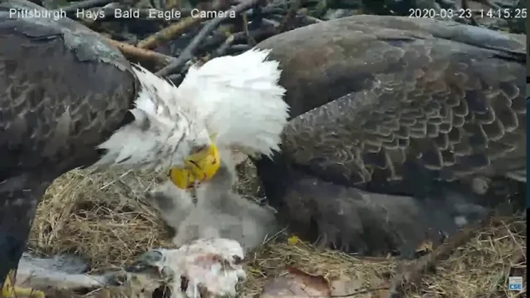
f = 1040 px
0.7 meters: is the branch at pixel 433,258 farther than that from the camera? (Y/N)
Y
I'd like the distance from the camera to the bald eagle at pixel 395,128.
1.30 meters
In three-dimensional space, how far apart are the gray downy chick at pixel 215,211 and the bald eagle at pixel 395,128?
0.25 meters
